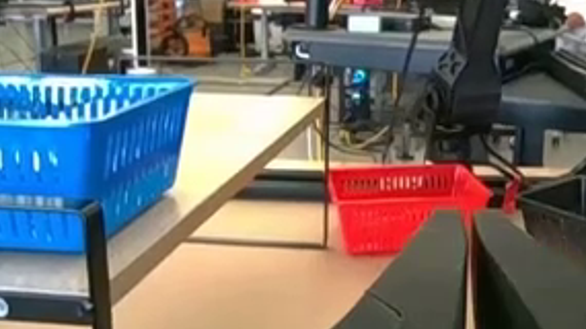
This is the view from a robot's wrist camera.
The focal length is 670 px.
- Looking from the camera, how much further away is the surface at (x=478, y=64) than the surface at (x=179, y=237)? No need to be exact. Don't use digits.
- Thirty-six centimetres.
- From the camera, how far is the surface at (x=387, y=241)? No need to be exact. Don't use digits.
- Sixty-four centimetres.
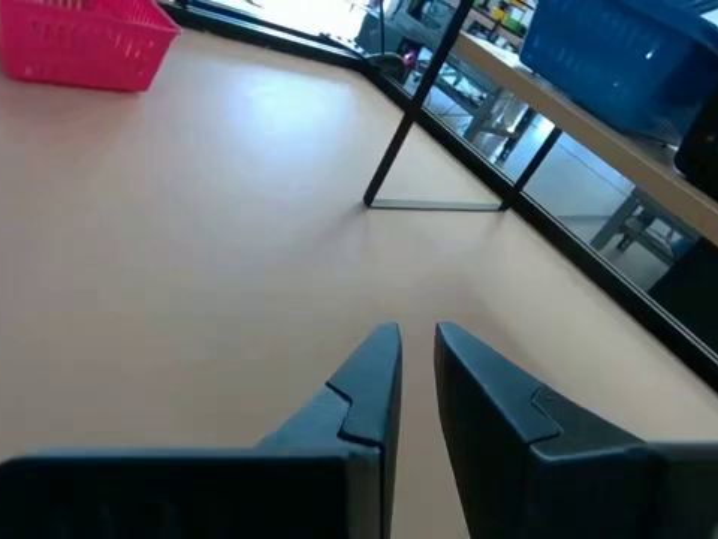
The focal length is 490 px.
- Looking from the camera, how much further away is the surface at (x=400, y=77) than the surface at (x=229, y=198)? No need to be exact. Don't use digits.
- Forty-one centimetres.
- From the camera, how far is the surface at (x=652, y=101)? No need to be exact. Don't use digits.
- Twenty-six centimetres.
